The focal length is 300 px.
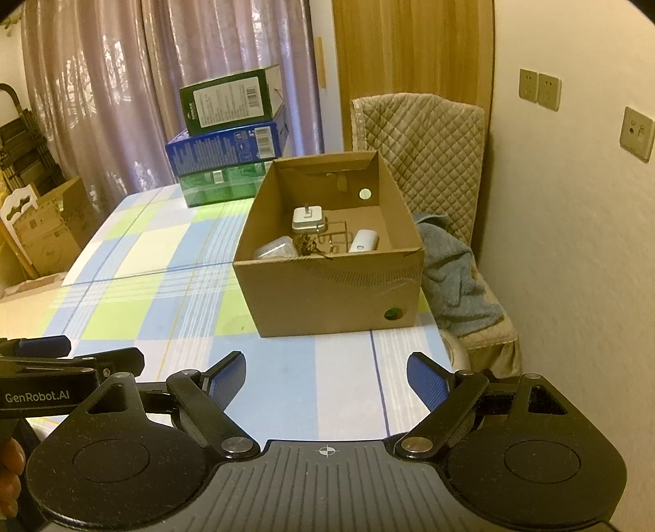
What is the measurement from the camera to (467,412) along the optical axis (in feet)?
0.222

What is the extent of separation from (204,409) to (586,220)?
805mm

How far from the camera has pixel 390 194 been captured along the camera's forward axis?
1.591 feet

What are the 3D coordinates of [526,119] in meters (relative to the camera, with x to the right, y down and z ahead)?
(0.563, -0.462, 0.638)

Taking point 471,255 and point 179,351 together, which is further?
point 471,255

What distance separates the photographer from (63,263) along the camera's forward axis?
42.72 inches

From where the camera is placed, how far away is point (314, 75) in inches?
51.92

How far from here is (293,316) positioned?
38.2 centimetres

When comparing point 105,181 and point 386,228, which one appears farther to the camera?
point 105,181

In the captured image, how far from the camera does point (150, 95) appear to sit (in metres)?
1.258

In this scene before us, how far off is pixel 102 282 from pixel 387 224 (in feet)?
2.033

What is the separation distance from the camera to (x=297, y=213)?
1.939ft

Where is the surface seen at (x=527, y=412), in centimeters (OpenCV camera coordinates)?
(5.1, 3.3, 6.0)

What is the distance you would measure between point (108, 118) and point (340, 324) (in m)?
1.888

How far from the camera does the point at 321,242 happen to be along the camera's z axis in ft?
1.856

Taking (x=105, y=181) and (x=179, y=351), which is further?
(x=105, y=181)

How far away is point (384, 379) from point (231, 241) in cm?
41.7

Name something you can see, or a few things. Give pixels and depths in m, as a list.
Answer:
- blue-grey cloth (455, 278): 0.822 m
- cardboard box (336, 290): 0.352 m
- quilted chair (422, 138): 0.794 m
